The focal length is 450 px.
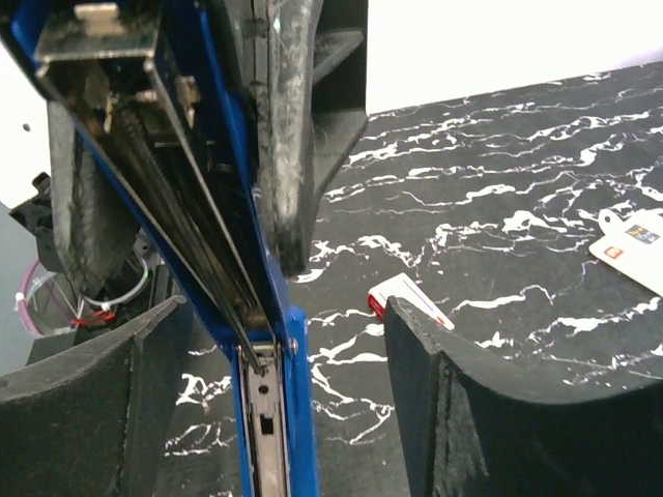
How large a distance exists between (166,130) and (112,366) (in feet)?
0.167

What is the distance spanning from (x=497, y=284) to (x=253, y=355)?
317 millimetres

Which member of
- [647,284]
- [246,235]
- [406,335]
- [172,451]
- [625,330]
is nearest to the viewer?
[246,235]

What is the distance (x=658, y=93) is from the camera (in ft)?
1.954

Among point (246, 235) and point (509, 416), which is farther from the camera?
point (246, 235)

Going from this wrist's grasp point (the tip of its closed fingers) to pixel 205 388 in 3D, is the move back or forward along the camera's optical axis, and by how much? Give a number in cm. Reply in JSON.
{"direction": "forward", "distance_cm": 20.8}

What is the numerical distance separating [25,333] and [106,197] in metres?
0.436

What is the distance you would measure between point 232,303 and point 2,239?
0.556 meters

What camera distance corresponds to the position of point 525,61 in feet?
2.140

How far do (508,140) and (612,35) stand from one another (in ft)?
0.869

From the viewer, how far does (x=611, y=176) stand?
1.613 ft

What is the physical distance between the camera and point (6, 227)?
0.537 m

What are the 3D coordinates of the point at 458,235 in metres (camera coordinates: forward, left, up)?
(0.452, -0.125, 0.013)

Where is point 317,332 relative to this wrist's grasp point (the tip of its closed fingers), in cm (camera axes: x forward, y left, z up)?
(23.7, -0.3, -5.3)

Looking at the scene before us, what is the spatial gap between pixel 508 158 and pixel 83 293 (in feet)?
1.746

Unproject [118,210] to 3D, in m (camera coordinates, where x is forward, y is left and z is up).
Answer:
(0.078, 0.038, 0.007)

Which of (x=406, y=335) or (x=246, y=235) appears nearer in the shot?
(x=246, y=235)

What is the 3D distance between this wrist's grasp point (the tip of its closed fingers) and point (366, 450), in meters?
0.208

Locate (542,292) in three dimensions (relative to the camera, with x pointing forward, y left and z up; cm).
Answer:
(39.5, -18.1, -3.8)

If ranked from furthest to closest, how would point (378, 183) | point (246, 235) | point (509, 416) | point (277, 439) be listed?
1. point (378, 183)
2. point (277, 439)
3. point (246, 235)
4. point (509, 416)

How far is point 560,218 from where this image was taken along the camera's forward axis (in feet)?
1.490

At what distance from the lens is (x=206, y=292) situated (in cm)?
10.6

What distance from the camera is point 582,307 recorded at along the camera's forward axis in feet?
1.247

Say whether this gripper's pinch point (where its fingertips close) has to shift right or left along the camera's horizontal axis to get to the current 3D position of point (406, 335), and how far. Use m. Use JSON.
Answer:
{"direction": "right", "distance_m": 0.035}

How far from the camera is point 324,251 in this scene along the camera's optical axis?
0.454m

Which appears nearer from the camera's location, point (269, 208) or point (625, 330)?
point (269, 208)

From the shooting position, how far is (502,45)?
63.0 cm
